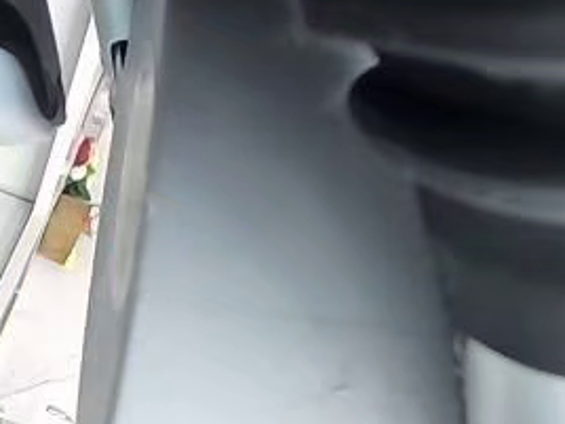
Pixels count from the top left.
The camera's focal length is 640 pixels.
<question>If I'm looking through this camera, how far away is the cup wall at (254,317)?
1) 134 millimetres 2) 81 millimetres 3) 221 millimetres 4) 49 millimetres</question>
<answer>2)</answer>
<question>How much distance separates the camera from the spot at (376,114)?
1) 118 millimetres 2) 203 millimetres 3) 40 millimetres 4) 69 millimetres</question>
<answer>4)</answer>
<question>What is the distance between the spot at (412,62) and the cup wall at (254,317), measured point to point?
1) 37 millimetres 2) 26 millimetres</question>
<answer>1)</answer>
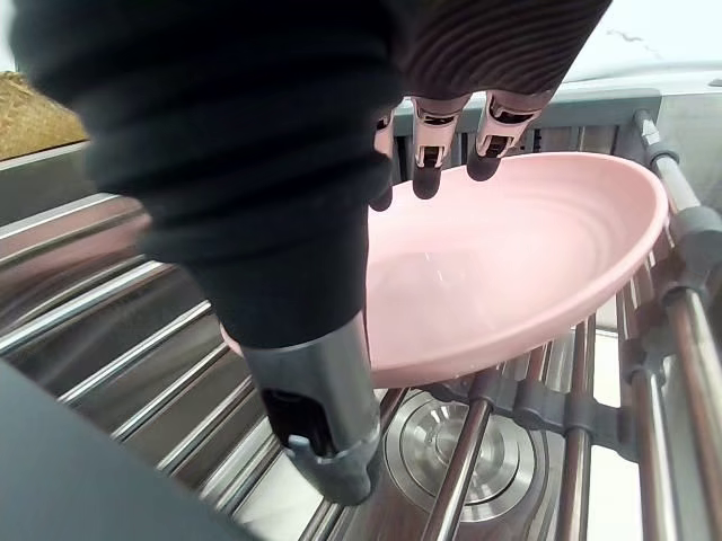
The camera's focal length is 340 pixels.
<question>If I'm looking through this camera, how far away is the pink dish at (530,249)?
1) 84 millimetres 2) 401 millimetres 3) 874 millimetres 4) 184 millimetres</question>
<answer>4)</answer>
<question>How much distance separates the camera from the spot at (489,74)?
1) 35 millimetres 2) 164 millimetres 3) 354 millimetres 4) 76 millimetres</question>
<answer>4)</answer>
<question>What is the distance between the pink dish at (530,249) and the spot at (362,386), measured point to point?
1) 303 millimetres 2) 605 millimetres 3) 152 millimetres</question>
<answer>3)</answer>
